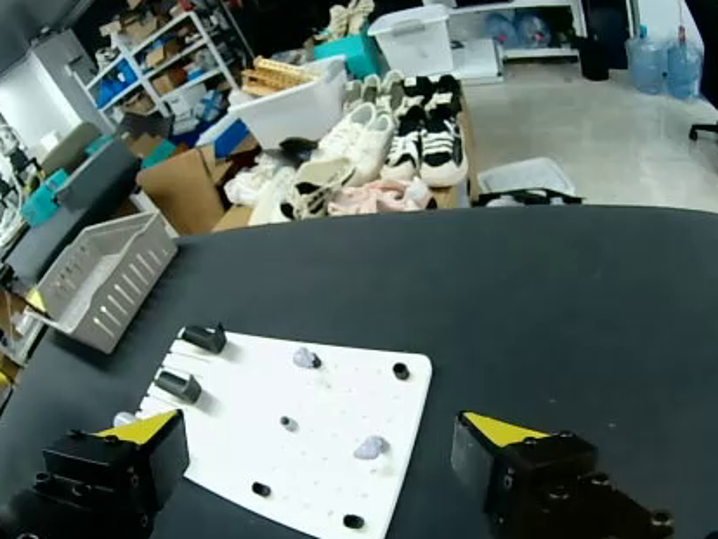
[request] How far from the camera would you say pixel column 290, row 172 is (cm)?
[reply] 101.1 cm.
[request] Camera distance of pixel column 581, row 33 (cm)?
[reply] 193.7 cm.
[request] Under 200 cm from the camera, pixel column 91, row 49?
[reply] No.
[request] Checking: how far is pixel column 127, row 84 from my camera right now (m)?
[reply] 3.301 m.
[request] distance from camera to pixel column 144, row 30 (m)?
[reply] 2.694 m.
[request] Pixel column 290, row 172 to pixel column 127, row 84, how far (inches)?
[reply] 154.2 in.
